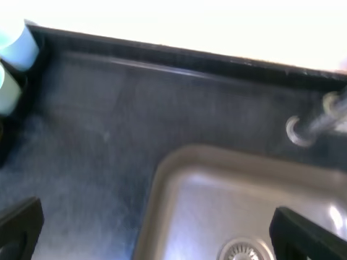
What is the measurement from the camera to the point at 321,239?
0.244ft

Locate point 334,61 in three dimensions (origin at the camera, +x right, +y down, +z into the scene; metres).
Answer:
(0.237, -0.101, 0.367)

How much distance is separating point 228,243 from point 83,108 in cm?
32.4

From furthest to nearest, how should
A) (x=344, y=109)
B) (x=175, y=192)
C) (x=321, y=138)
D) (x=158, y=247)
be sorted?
(x=321, y=138)
(x=175, y=192)
(x=158, y=247)
(x=344, y=109)

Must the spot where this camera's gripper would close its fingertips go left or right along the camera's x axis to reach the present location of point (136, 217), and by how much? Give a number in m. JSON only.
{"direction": "left", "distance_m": 0.050}

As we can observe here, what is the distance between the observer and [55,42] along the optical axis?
0.430m

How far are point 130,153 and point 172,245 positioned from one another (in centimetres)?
15.5

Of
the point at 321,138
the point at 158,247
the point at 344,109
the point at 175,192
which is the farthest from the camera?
the point at 321,138

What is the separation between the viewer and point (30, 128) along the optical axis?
1.317ft

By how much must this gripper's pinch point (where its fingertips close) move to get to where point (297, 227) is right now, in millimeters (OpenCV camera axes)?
(49, -2, -13)

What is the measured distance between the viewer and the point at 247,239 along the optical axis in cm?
35.2

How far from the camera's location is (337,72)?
0.384m

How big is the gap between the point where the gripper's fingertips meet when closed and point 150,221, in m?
0.280

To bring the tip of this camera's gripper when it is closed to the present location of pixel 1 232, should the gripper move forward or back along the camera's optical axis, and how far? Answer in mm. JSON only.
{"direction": "back", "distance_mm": 27}

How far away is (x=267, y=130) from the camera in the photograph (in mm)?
409

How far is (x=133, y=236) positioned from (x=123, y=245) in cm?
1.9

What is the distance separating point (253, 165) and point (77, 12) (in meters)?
0.372

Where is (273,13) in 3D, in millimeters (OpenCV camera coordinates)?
(126, -149, 313)

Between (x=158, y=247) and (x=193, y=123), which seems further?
(x=193, y=123)

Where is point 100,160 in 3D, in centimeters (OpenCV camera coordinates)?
(-12.1, 5.1, 38.4)

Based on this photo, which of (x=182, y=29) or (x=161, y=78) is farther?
(x=161, y=78)

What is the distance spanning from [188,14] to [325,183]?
331mm

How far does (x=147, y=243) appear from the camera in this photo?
0.343 meters

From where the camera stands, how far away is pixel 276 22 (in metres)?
0.322

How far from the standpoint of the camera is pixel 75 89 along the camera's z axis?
430 millimetres

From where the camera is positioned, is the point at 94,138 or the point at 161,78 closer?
the point at 94,138

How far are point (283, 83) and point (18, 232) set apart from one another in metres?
0.432
